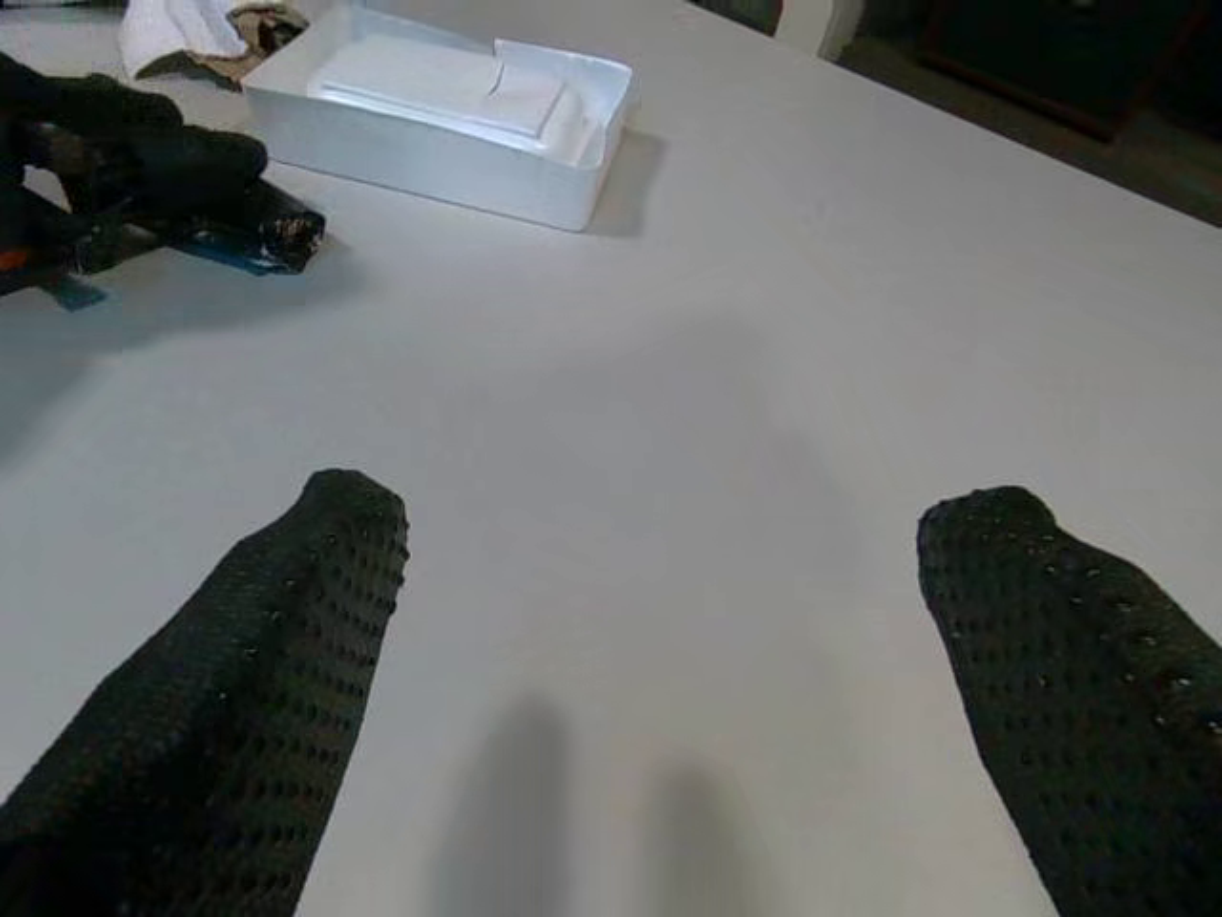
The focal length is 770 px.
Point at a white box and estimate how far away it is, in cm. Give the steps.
Position in the image: (388, 148)
Opposite edges: (258, 67), (613, 150)
Apparent size = sqrt((613 - 258)^2 + (150 - 67)^2) = 365 px
Physical size ≈ 15.2 cm
Depth = focal length * physical size / apparent size = 770 * 15.2 / 365 = 32.1 cm
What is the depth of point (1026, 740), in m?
0.077
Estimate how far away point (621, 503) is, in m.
0.229
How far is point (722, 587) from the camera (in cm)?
21.3
